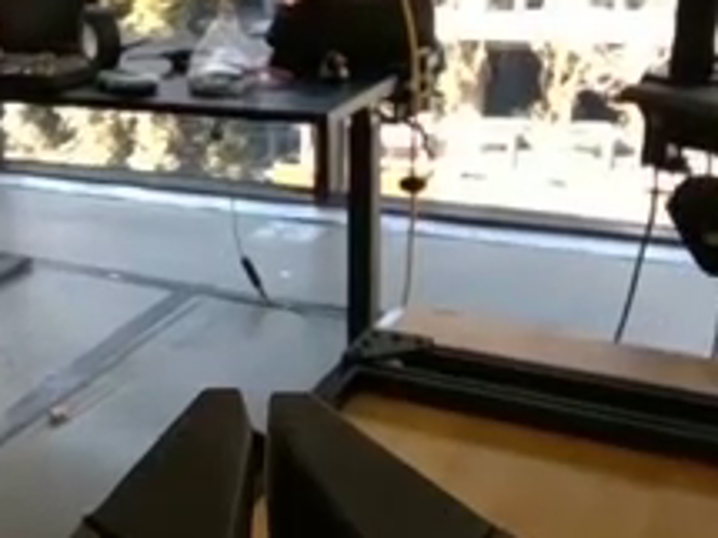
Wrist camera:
(1) I need to know if the spot at pixel (409, 168) is closer than 2 meters to the camera.
A: No B: Yes
Solution: A
(2) For this image, determine the depth of the spot at pixel (325, 148).
A: 6.93 meters B: 13.25 meters C: 3.62 meters
Solution: C
(3) For this image, determine the depth of the spot at pixel (101, 121).
A: 2.06 meters B: 3.93 meters
Solution: B
(4) What's nearer the camera in this picture, the spot at pixel (41, 182) or the spot at pixel (252, 352)?
A: the spot at pixel (252, 352) B: the spot at pixel (41, 182)
Solution: A
